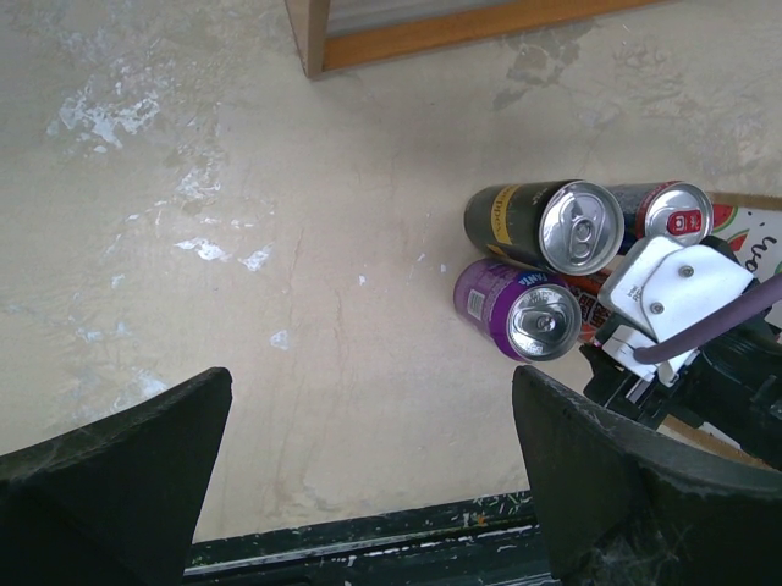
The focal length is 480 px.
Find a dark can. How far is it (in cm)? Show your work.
Location: (560, 226)
Endpoints: (544, 183), (544, 267)
Apparent size = 267 − 183 = 84 px
Real size ≈ 5.0 cm
Depth = focal length × real size / apparent size = 480 × 5.0 / 84 = 28.6 cm
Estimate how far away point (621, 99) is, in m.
0.419
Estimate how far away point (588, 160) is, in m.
0.424
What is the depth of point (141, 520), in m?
0.097
